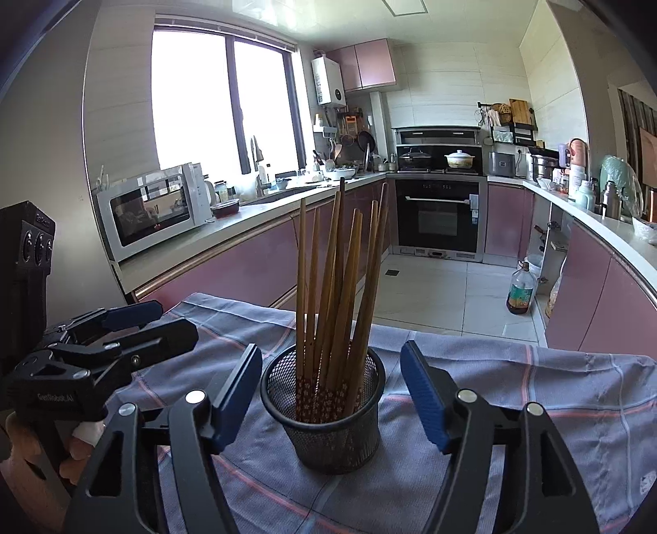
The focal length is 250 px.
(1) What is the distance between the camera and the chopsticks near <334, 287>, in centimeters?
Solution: 19.8
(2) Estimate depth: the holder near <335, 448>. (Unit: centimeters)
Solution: 15.6
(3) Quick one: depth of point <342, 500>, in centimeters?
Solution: 15.3
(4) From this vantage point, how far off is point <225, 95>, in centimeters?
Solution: 128.8
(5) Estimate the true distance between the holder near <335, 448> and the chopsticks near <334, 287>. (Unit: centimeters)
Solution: 12.4
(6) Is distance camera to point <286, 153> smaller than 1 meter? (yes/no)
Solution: no
